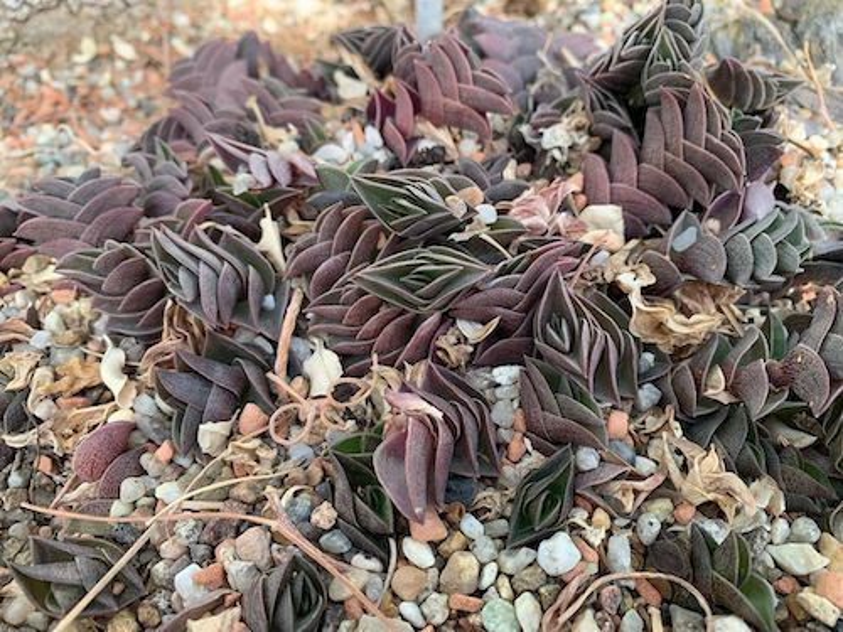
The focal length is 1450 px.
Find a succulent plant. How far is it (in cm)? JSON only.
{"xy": [434, 442], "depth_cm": 33.5}
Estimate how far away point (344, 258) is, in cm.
36.7
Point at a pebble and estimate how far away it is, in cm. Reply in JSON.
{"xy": [798, 558], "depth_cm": 33.9}
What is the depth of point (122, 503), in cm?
35.1
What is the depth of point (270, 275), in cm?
37.1
